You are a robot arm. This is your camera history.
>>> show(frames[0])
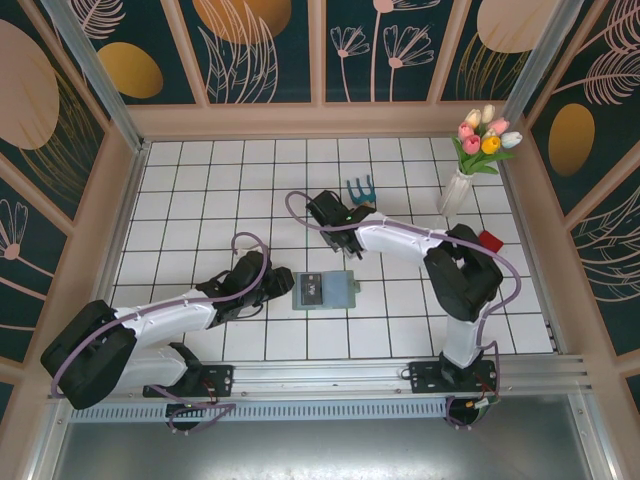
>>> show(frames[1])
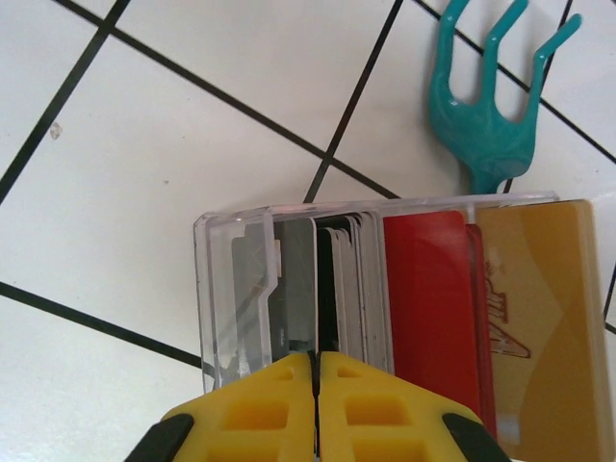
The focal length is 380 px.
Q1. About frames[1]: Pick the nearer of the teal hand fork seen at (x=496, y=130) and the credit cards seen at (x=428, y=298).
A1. The nearer one is the credit cards.

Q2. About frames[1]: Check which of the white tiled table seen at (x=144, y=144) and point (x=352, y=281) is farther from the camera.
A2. The white tiled table seen at (x=144, y=144), I'd say.

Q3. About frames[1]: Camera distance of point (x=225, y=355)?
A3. It's 14.7 centimeters away.

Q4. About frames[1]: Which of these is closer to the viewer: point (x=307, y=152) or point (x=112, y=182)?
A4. point (x=112, y=182)

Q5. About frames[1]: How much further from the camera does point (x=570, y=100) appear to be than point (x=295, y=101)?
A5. Point (x=570, y=100) is farther by 6.2 centimeters.

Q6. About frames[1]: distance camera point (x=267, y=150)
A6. Its depth is about 16.1 centimeters.

